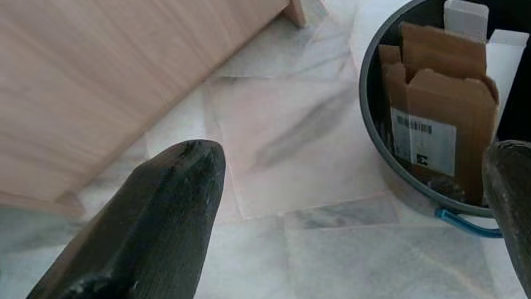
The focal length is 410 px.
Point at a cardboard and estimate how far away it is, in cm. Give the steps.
Location: (443, 96)
Opposite edges: (390, 105), (494, 122)
Apparent size = √((494 - 390)² + (122 - 105)²) = 105 px
Physical size ≈ 13.5 cm
Distance from the camera = focal length × physical size / apparent size = 410 × 13.5 / 105 = 52.7 cm
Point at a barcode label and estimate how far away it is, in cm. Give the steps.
Location: (423, 141)
Opposite edges: (393, 133), (455, 151)
Apparent size = √((455 - 393)² + (151 - 133)²) = 65 px
Physical size ≈ 9.0 cm
Distance from the camera = focal length × physical size / apparent size = 410 × 9.0 / 65 = 56.8 cm
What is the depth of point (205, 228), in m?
0.091
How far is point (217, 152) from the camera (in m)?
0.099
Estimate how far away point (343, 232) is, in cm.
70.4
